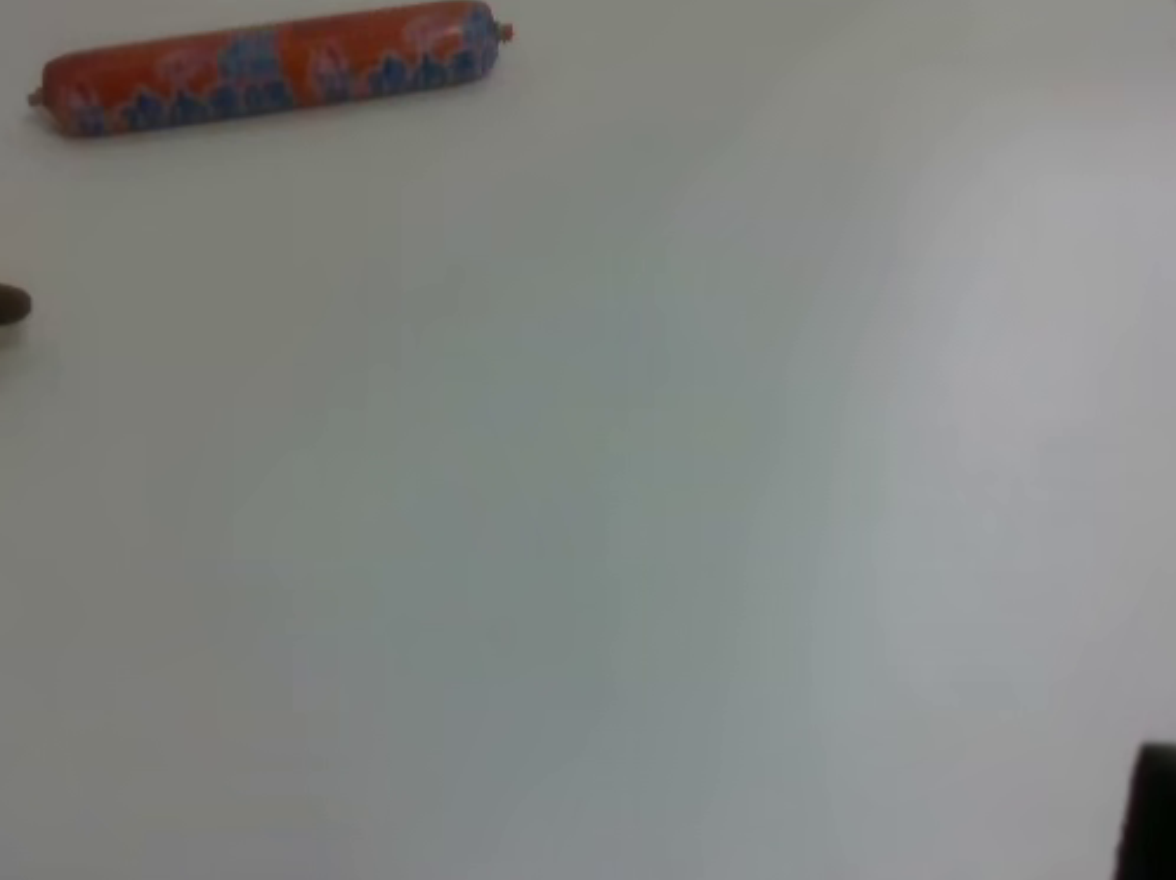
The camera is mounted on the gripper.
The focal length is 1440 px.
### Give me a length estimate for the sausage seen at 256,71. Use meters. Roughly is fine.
Approx. 0.20 m

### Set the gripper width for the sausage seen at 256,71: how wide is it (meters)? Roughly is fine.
Approx. 0.03 m

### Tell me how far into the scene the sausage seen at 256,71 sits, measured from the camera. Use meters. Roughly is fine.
Approx. 0.60 m

